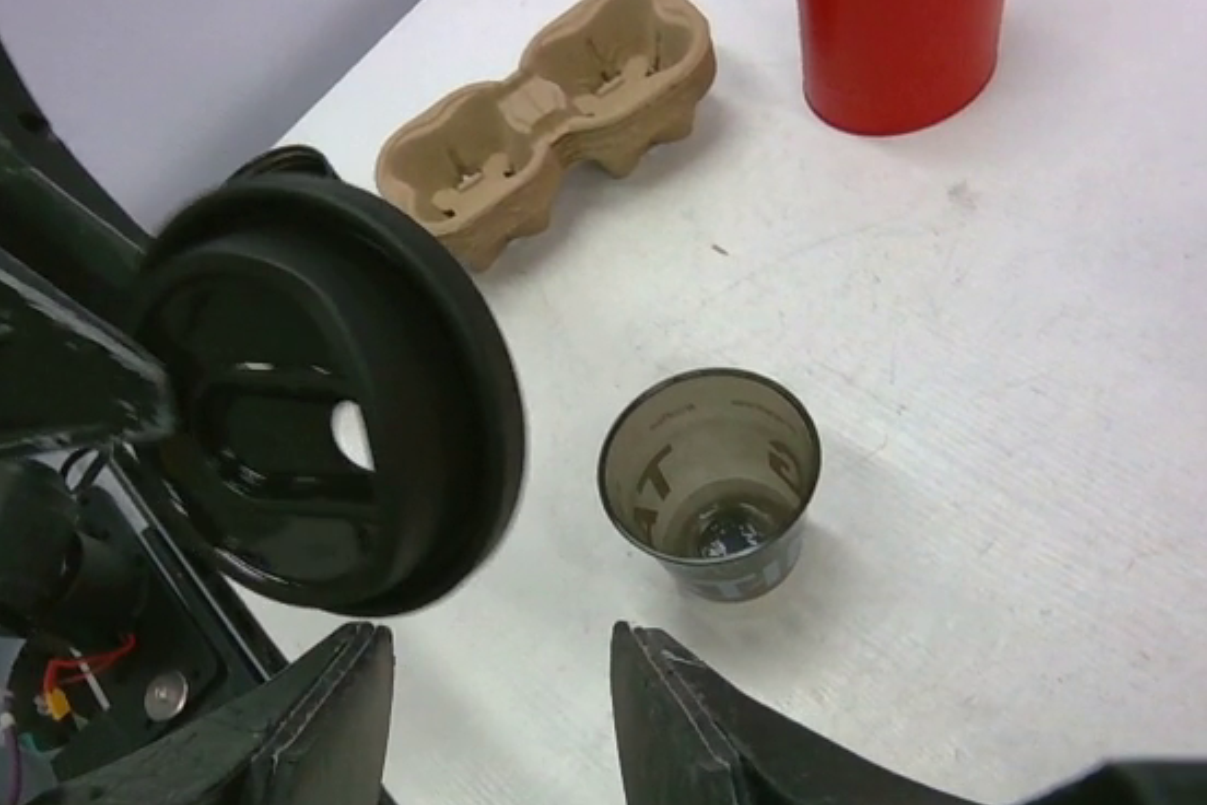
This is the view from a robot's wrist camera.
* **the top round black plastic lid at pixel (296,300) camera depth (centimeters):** 14.1
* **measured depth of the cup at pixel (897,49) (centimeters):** 44.4
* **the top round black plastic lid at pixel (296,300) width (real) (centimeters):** 6.5
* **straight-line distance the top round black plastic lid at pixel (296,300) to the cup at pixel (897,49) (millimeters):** 436
